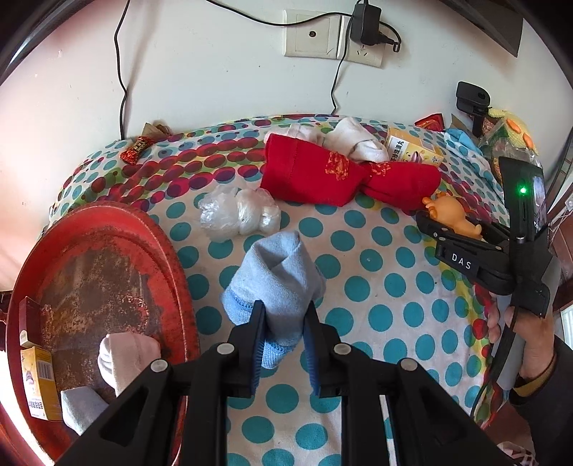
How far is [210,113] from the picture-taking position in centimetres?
30.3

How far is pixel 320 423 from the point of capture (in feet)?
0.41

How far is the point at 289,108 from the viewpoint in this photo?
32.4cm

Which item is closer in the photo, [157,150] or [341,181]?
[341,181]

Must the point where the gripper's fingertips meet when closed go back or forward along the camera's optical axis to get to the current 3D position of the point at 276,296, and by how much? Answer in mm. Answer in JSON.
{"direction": "back", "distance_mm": 26}

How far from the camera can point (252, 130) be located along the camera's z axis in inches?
12.11

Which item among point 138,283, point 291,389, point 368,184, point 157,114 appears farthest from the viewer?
point 157,114

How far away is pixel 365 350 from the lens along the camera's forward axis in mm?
156

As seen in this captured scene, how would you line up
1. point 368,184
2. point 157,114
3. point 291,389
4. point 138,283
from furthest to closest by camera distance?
1. point 157,114
2. point 368,184
3. point 138,283
4. point 291,389

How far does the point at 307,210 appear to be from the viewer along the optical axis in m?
0.23

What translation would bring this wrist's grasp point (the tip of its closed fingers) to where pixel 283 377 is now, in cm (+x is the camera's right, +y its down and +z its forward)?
(0.1, 6.3, 1.5)

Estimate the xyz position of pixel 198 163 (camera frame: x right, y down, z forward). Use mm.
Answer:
(-113, -113, 266)

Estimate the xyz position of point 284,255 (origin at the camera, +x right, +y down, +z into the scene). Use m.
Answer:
(0.001, 0.004, 0.123)

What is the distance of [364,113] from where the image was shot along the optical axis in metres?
0.34

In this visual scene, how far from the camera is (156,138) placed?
0.982ft

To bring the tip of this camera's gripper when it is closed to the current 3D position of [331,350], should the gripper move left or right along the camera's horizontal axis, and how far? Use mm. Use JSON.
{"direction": "right", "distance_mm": 18}

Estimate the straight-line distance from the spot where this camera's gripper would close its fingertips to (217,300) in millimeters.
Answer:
71

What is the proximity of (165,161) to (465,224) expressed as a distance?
392mm

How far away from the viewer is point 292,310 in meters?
0.10

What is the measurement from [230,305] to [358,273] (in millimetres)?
122

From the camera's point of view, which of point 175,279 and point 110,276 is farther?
point 110,276

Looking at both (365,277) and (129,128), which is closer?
(365,277)

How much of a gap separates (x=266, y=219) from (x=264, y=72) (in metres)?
0.26

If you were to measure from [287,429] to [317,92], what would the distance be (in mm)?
441

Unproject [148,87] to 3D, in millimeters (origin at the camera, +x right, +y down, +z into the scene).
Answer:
(-210, -252, 227)

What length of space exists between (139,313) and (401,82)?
1.725 feet

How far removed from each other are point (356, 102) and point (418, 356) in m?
0.40
